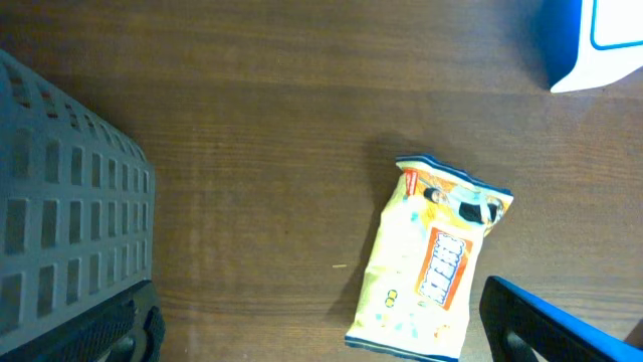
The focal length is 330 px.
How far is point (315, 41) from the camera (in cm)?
39.9
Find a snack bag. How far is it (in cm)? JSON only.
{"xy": [445, 209], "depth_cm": 33.8}
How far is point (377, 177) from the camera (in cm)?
38.7
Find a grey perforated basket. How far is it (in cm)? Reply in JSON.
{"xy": [76, 171], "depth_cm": 20.2}
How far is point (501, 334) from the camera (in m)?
0.08
